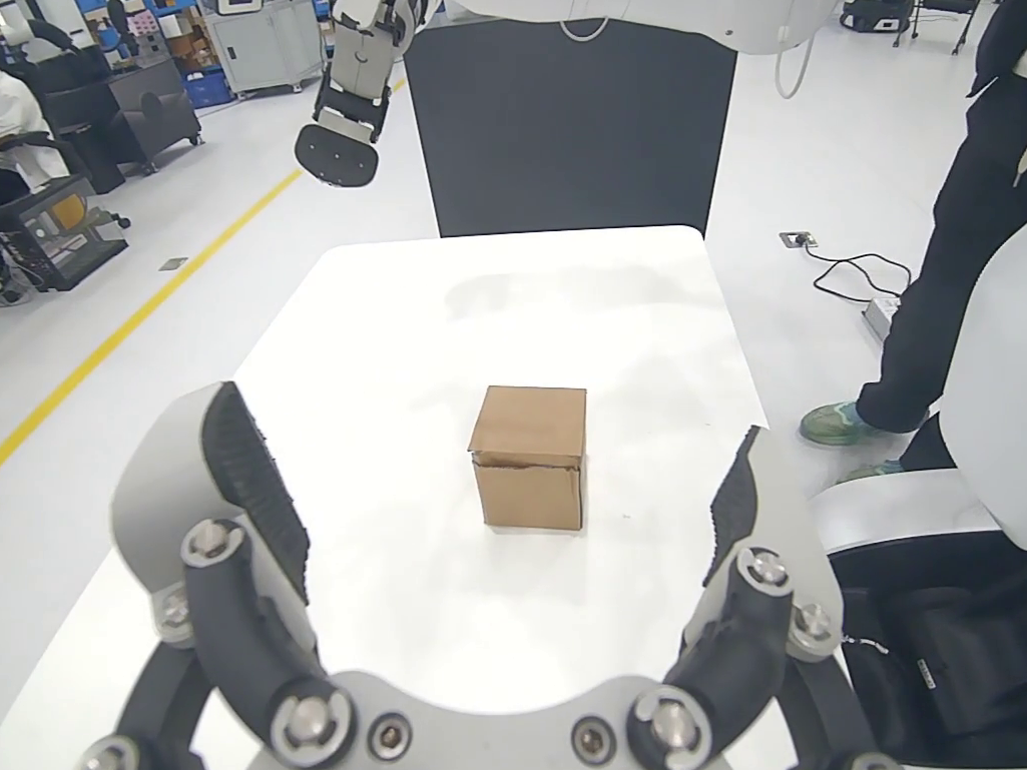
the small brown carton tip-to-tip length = 4 inches.
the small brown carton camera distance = 14 inches.
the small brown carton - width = 3 inches.
